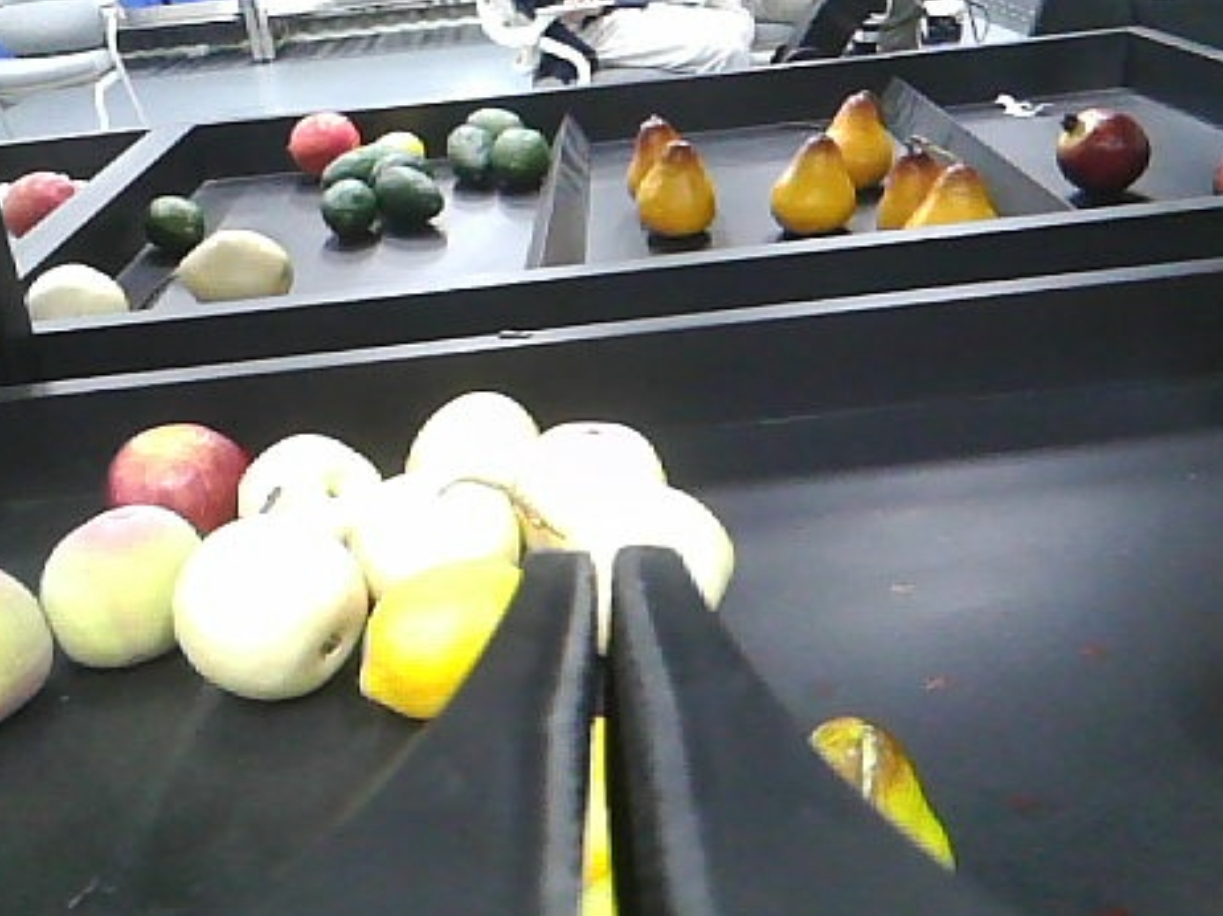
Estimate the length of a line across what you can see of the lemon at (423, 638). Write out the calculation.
Actual size ≈ 6.7 cm
Edge pixels: (386, 705), (466, 565)
Apparent size = √((466 − 386)² + (705 − 565)²) = 161 px
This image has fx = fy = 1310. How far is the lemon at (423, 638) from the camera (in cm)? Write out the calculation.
Distance = focal length × actual size ÷ apparent size = 1310 × 6.7 ÷ 161 = 54.5 cm
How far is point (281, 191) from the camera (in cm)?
150.7
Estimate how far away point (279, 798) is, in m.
0.547
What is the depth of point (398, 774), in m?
0.080
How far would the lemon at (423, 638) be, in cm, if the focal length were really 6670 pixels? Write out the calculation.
Distance = focal length × actual size ÷ apparent size = 6670 × 6.7 ÷ 161 = 277.6 cm
